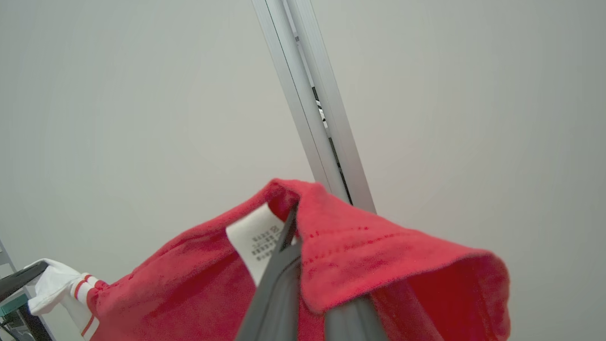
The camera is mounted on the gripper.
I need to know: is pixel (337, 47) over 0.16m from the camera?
Yes.
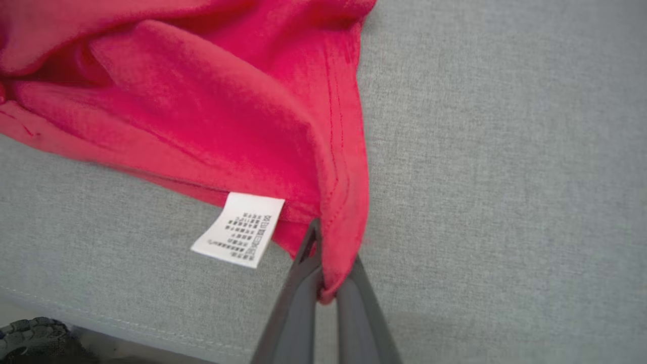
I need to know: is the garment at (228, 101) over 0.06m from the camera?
Yes.
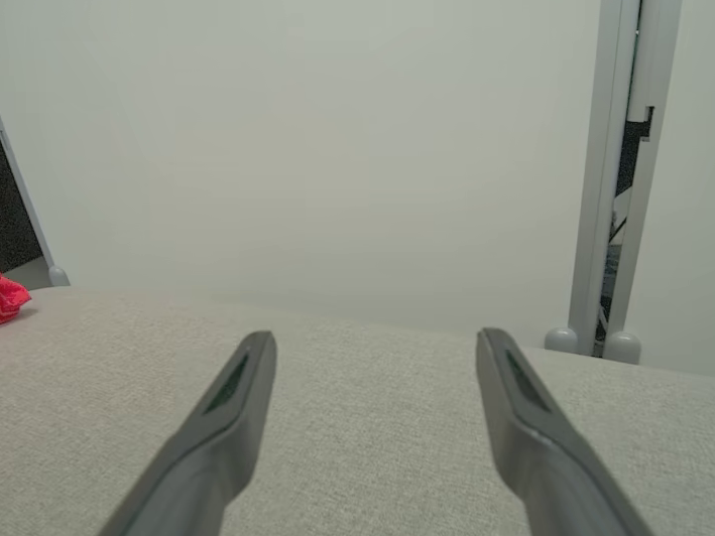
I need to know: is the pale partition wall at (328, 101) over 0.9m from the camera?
No.
